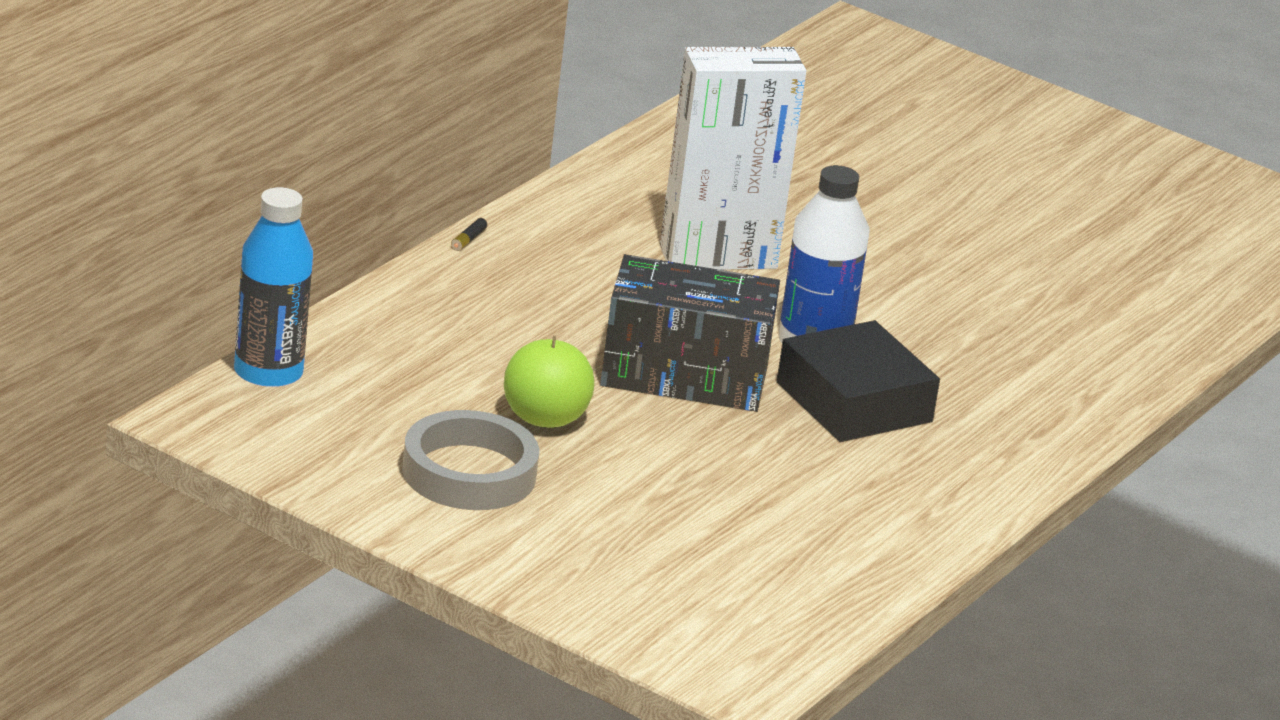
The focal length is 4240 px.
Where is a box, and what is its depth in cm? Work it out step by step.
Position in the image: (858, 380)
Edge pixels: (789, 394), (926, 367)
Span in the image = sqrt((926 - 789)**2 + (394 - 367)**2) = 140 px
Physical span ~ 10.7 cm
Distance from the camera = focal length * physical span / span in the image = 4240 * 10.7 / 140 = 324.1 cm
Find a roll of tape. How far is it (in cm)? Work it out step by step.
Position in the image: (469, 484)
Edge pixels: (404, 452), (537, 467)
Span in the image = sqrt((537 - 404)**2 + (467 - 452)**2) = 134 px
Physical span ~ 9.7 cm
Distance from the camera = focal length * physical span / span in the image = 4240 * 9.7 / 134 = 306.9 cm
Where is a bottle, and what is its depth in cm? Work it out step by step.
Position in the image: (826, 258)
Edge pixels: (816, 331), (841, 166)
Span in the image = sqrt((841 - 816)**2 + (331 - 166)**2) = 167 px
Physical span ~ 13.2 cm
Distance from the camera = focal length * physical span / span in the image = 4240 * 13.2 / 167 = 335.1 cm
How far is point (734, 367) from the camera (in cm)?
320.5
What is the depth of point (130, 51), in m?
3.482
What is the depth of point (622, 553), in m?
3.034
